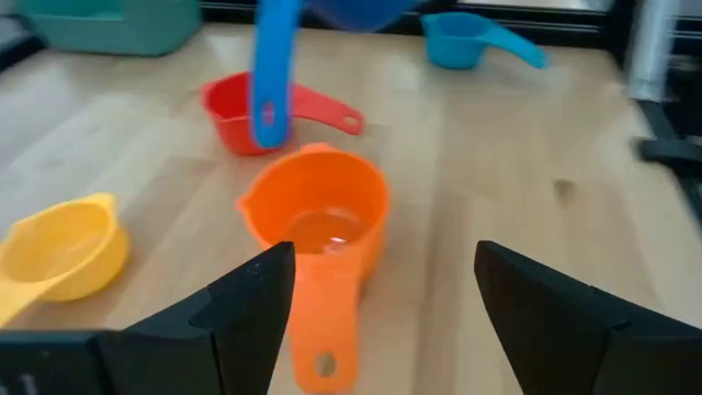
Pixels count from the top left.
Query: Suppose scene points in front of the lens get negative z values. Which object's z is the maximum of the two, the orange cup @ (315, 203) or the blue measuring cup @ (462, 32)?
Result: the orange cup
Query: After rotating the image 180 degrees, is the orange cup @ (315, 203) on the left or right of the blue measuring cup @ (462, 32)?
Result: right
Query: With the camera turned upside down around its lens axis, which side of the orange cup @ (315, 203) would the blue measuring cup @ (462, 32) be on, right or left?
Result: left
